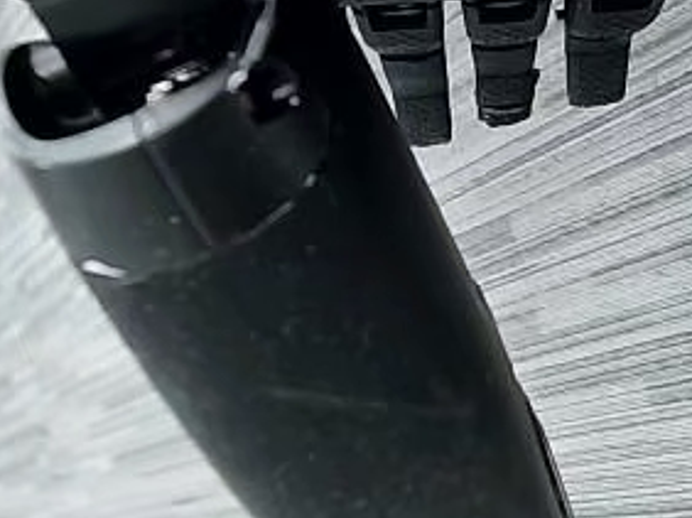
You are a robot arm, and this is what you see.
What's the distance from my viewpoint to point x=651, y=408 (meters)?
0.683 meters.
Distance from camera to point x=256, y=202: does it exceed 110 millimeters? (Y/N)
N.
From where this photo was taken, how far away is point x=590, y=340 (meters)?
0.727 meters.
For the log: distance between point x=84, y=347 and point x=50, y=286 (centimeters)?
22.6 centimeters.
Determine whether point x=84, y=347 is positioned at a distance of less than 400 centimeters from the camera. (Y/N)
Y.
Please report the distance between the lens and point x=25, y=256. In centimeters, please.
191.4 centimeters.
